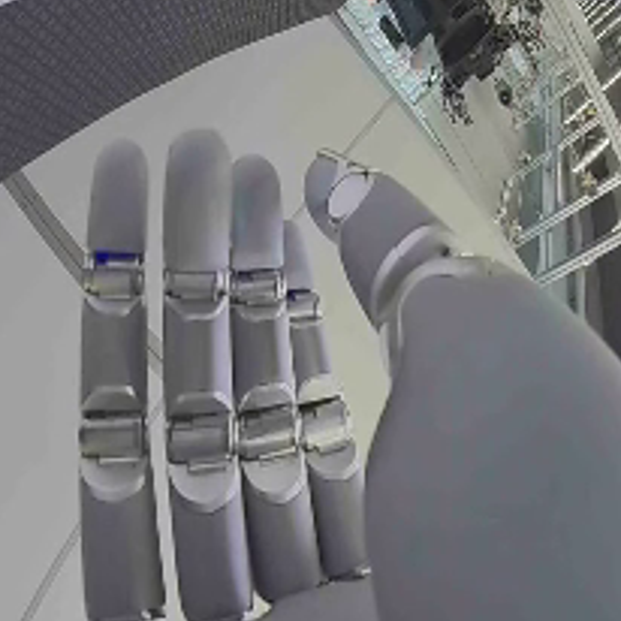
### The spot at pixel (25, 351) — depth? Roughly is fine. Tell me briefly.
The estimated depth of the spot at pixel (25, 351) from the camera is 94 cm.

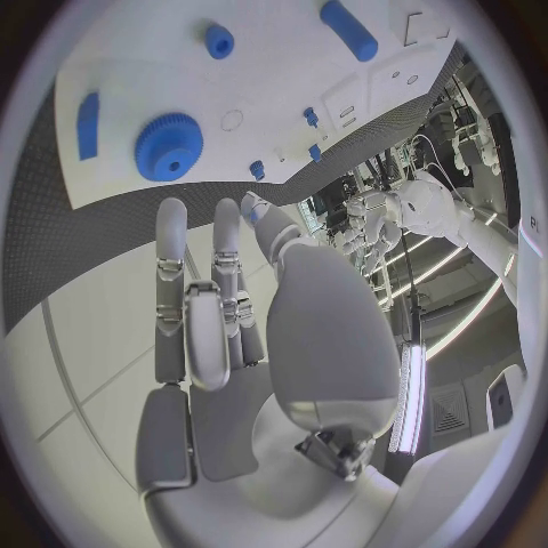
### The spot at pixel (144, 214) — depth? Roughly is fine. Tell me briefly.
The estimated depth of the spot at pixel (144, 214) from the camera is 16 cm.

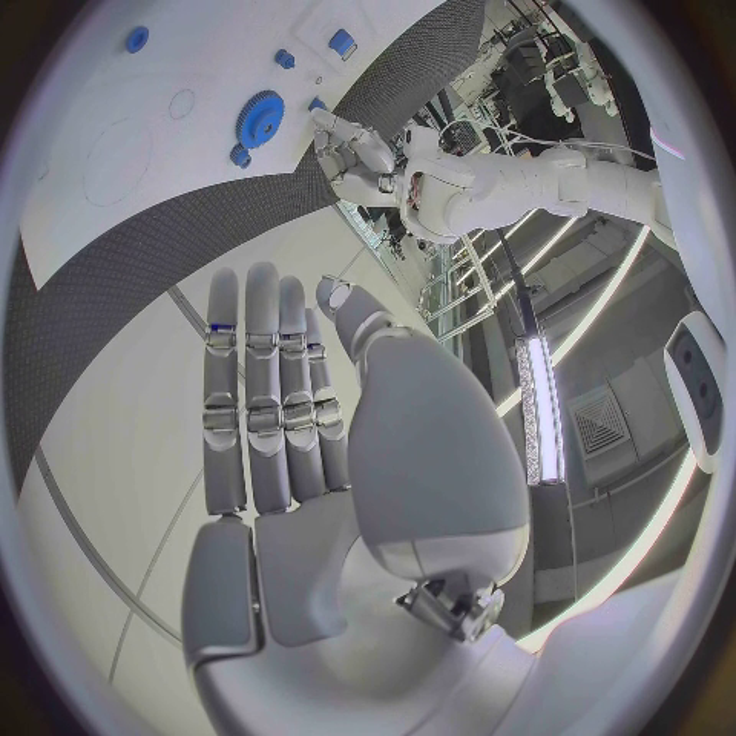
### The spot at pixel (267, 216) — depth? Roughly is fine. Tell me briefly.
The estimated depth of the spot at pixel (267, 216) from the camera is 35 cm.

